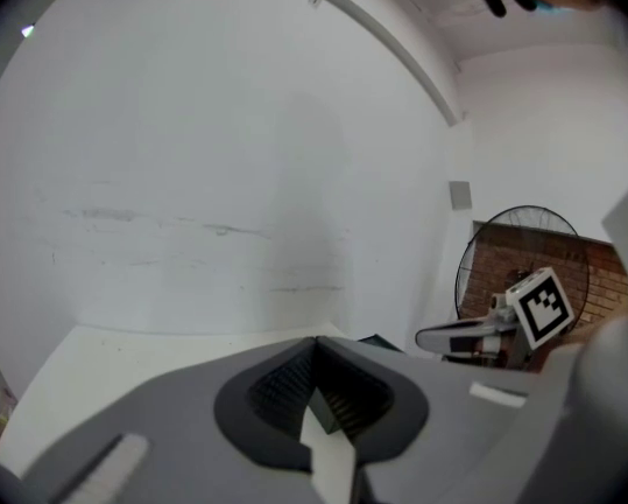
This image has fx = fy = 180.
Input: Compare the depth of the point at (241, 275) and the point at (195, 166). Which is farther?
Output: The point at (241, 275)
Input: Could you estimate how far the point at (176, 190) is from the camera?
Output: 313mm
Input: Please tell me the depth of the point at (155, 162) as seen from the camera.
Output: 275mm
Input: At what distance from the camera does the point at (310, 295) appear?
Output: 552mm
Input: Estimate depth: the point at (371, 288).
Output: 715mm
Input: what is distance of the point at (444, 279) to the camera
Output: 1188mm
